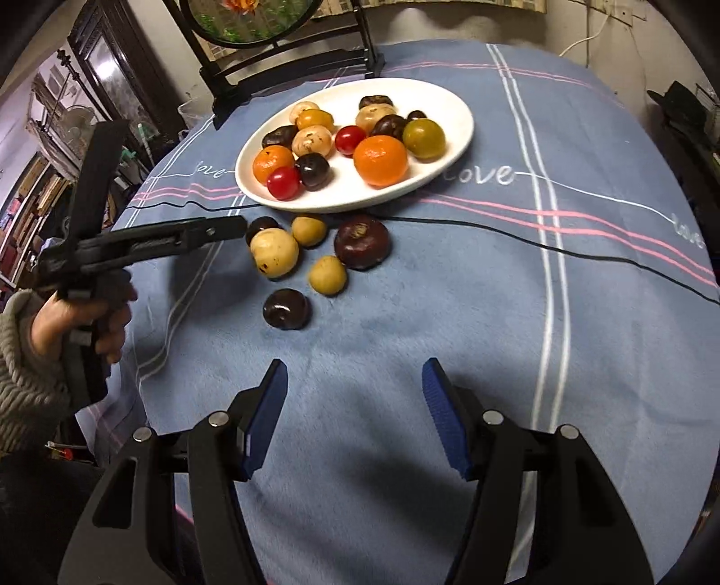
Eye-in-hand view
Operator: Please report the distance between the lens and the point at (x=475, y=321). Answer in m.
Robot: Around 0.157 m.
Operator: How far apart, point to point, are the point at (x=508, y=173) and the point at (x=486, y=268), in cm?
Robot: It comes to 10.4 cm.
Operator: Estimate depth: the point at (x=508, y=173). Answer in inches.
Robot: Estimated at 7.8 in.
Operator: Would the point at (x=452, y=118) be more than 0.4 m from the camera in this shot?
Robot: No.
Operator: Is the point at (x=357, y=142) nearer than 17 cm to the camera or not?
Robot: No.
